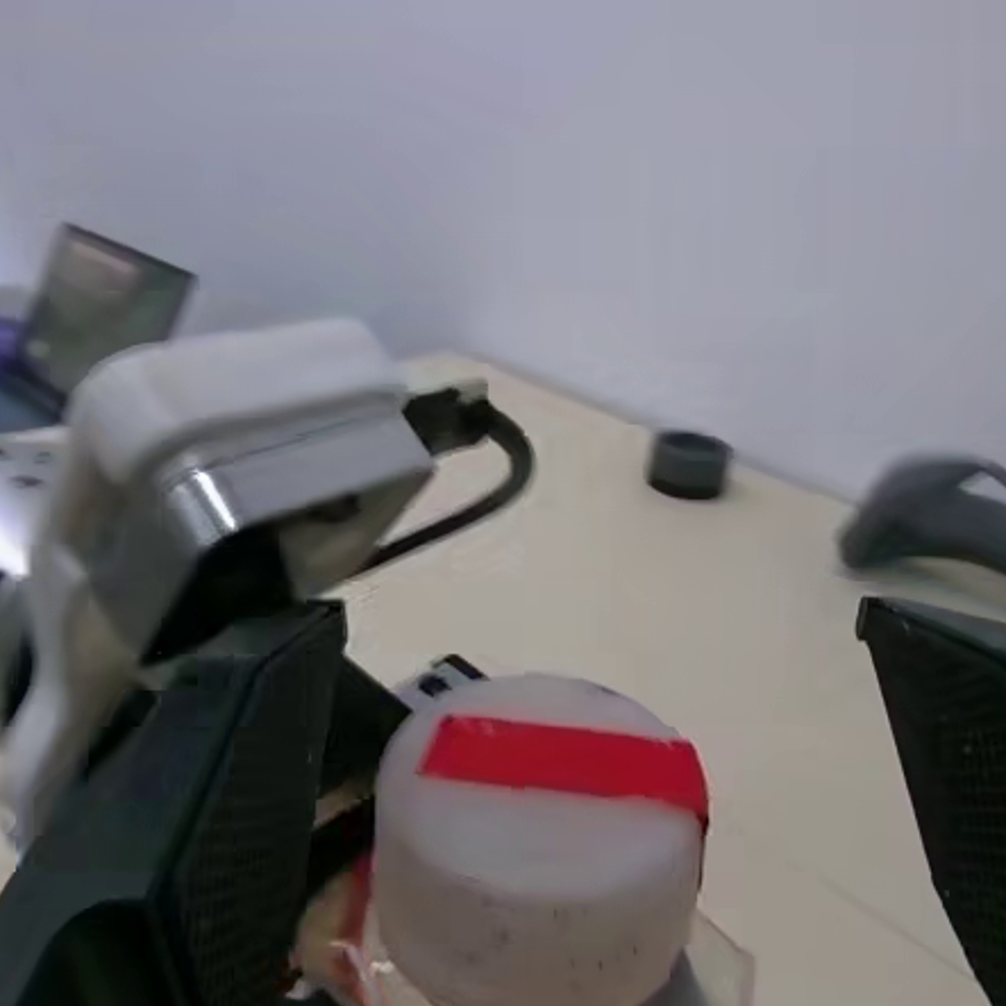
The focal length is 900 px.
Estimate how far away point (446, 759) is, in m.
0.107
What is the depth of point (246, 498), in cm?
11.2
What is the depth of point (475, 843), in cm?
9.7
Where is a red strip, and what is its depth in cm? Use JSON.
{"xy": [475, 750], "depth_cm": 10.8}
